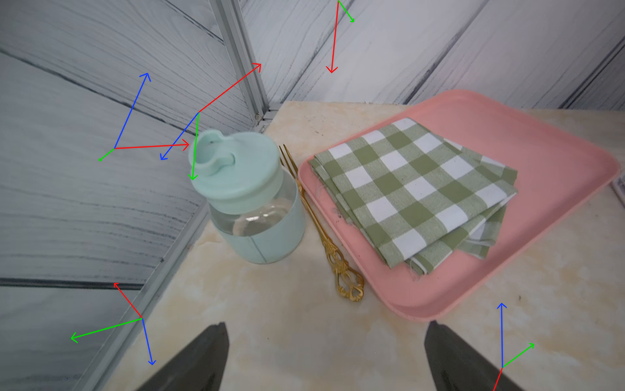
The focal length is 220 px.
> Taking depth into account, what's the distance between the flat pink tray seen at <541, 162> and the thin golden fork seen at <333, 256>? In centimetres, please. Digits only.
26.4
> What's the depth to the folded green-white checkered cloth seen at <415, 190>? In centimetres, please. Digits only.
23.2
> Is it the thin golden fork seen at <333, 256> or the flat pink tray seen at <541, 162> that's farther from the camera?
flat pink tray
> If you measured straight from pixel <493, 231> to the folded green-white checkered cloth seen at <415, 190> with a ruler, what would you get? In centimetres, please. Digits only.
7.6
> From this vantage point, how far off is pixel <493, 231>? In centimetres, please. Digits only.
20.3
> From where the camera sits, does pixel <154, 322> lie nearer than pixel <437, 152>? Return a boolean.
True
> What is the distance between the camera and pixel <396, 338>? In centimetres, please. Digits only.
17.1
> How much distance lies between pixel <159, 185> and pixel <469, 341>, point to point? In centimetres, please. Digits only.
35.7
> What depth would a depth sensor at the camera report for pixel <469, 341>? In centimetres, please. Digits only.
16.5
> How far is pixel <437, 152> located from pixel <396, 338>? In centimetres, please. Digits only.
19.6
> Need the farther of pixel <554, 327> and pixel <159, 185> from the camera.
pixel <159, 185>
